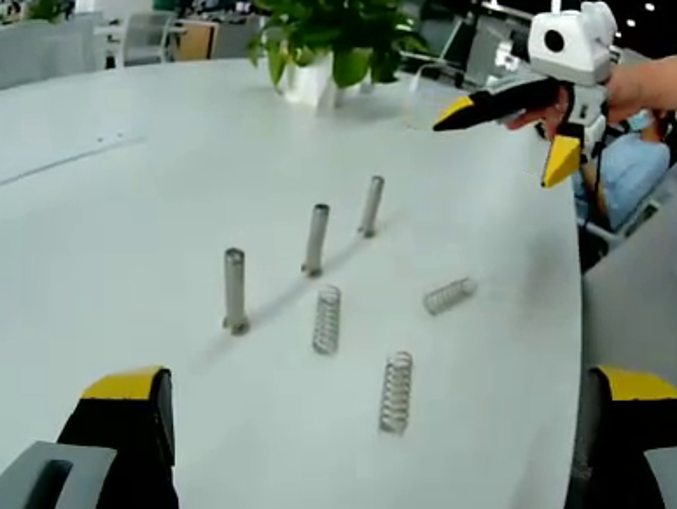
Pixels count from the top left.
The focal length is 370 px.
depth of the spot at pixel (254, 347) (cm): 22.0
range to the spot at pixel (523, 474) (cm): 16.4
the spot at pixel (443, 91) camera range (cm): 141.2
depth reading for the spot at pixel (107, 203) (cm): 30.7
